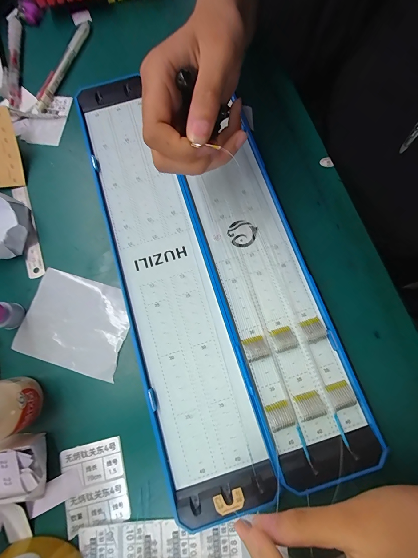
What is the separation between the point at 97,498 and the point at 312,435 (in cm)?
18.7

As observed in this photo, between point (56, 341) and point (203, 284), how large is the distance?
14.8cm

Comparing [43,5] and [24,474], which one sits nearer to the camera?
[24,474]

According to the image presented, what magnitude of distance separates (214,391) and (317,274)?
0.486ft

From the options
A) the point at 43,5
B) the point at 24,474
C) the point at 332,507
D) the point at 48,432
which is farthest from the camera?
the point at 43,5

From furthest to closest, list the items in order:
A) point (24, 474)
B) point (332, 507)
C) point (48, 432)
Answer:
point (48, 432)
point (24, 474)
point (332, 507)

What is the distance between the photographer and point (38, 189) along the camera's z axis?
0.290 meters

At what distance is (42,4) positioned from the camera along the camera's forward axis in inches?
13.30

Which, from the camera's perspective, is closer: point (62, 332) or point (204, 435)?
point (204, 435)

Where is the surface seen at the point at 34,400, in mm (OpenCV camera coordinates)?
(-146, 102, 217)

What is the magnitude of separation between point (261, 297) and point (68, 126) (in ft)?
0.992

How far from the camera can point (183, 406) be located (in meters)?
0.227

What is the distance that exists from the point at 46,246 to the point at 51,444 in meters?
0.193

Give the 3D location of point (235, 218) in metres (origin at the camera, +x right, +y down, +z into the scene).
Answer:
(0.027, -0.063, 0.269)

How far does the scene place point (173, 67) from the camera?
17.3cm

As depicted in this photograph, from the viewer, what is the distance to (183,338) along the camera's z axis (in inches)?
9.47

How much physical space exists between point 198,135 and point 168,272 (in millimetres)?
125

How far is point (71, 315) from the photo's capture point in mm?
250

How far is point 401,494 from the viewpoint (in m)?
0.167

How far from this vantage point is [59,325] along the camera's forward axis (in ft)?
0.813

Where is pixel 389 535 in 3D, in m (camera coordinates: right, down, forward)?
(0.102, 0.146, 0.148)

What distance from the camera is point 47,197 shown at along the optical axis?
0.291m
